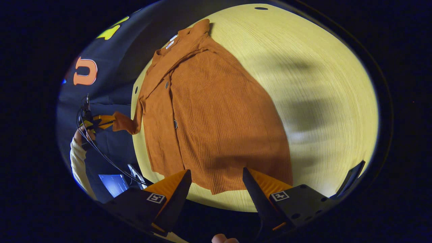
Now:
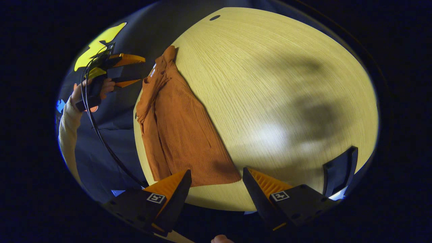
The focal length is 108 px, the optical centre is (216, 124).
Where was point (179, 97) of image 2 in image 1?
[222, 73]
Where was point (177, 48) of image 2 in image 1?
[211, 23]
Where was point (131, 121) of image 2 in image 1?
[129, 96]
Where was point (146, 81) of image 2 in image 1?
[159, 53]
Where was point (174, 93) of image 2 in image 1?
[211, 68]
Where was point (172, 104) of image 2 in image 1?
[206, 81]
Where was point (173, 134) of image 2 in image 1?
[203, 121]
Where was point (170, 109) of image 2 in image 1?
[202, 87]
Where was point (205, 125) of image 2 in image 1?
[268, 119]
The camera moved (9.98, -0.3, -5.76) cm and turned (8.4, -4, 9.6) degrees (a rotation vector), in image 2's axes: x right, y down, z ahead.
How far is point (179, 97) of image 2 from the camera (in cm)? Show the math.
In image 1: (222, 73)
Lens distortion: too large to triangulate
Estimated depth ≈ 24.9 cm
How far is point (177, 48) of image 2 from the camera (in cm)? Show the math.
In image 1: (211, 23)
Lens distortion: too large to triangulate
Estimated depth ≈ 33.8 cm
